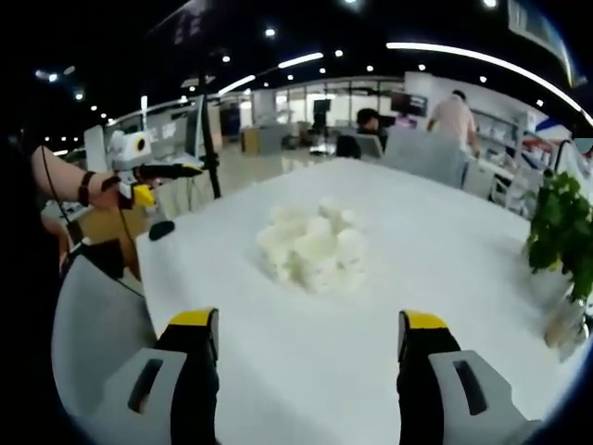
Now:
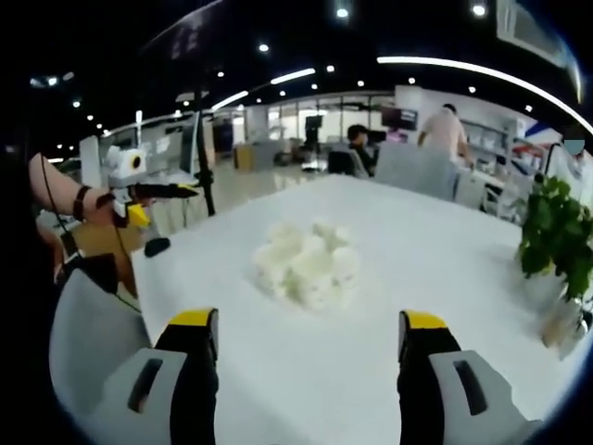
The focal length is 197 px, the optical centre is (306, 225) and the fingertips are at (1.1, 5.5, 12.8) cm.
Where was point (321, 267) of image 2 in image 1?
[326, 250]
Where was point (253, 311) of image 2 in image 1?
[256, 295]
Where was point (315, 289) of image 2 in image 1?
[319, 272]
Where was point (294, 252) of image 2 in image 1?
[298, 234]
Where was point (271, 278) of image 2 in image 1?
[274, 260]
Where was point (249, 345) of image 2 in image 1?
[251, 329]
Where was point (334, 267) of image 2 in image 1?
[339, 250]
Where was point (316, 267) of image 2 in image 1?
[320, 249]
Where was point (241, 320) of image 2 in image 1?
[244, 303]
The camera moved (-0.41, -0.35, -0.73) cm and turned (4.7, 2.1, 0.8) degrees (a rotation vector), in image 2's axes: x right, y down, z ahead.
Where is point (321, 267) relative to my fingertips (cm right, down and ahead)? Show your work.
Same point in image 1: (326, 250)
Lens distortion: small
Without the rotation = (326, 250) rotated by (-4.7, -2.1, -0.8) degrees = (319, 266)
Disparity in x = 319 - 321 = -2 px, too small to triangulate
Depth by eye ≈ 31.3 cm
Right of the camera ≈ 2.6 cm
Down from the camera ≈ 6.8 cm
Offset = (right, down, depth) - fingertips = (2.6, 6.8, 31.3) - (1.1, 5.5, 12.8) = (1.5, 1.3, 18.5) cm
Between the fingers? no
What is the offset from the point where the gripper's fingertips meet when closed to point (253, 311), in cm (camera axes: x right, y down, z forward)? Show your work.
Same point in image 1: (256, 295)
Lens distortion: small
Without the rotation = (256, 295) rotated by (-4.7, -2.1, -0.8) degrees = (248, 315)
Disparity in x = 248 - 253 = -5 px, too small to triangulate
Depth by eye ≈ 31.8 cm
Right of the camera ≈ -9.4 cm
Down from the camera ≈ 15.4 cm
Offset = (right, down, depth) - fingertips = (-9.4, 15.4, 31.8) - (1.1, 5.5, 12.8) = (-10.5, 9.9, 19.0) cm
Between the fingers? no
